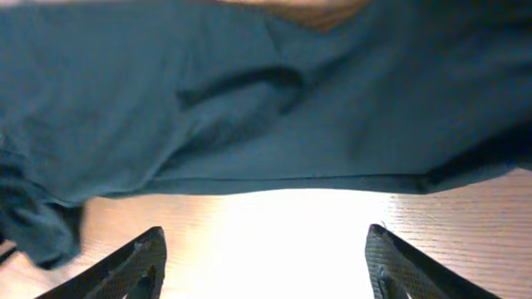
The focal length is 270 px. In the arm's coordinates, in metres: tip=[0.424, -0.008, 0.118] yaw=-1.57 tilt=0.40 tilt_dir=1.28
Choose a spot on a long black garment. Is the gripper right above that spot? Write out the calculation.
Long black garment: pixel (172, 95)
Spot straight below the gripper: (326, 145)
Offset right in the picture ≈ -0.144 m
Offset up in the picture ≈ 0.031 m
Picture right, in the arm's axes = (cos(yaw), sin(yaw)) = (cos(-1.57), sin(-1.57)) = (0.001, -1.000)
Picture up, in the arm's axes = (-sin(yaw), cos(yaw)) = (1.000, 0.001)
Move = offset right × picture right + offset up × picture up = -0.144 × (0.001, -1.000) + 0.031 × (1.000, 0.001) = (0.031, 0.144) m
Target = tip + move = (0.424, -0.008) + (0.031, 0.144) = (0.455, 0.136) m
Length of the move = √(0.031² + 0.144²) = 0.147 m
Lined up (within 0.02 m)? 0.147 ≥ 0.02, so no
